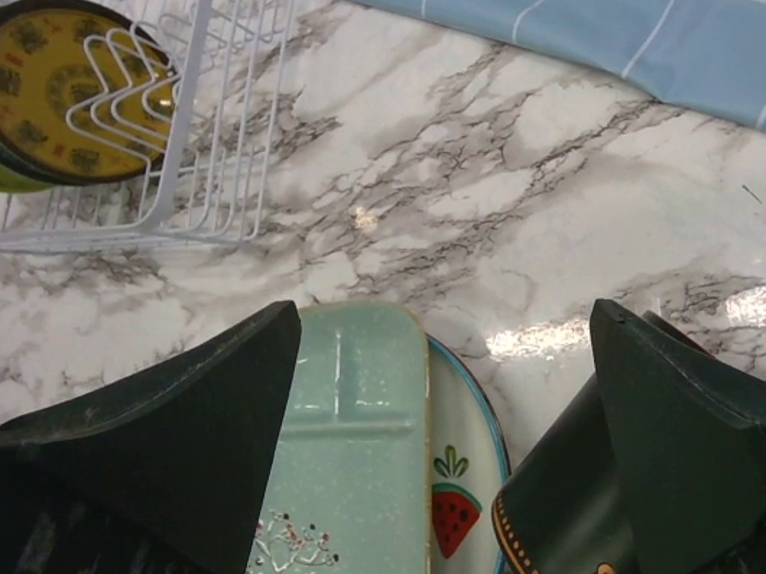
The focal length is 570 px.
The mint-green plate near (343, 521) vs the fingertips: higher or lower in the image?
lower

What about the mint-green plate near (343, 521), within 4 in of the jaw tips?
no

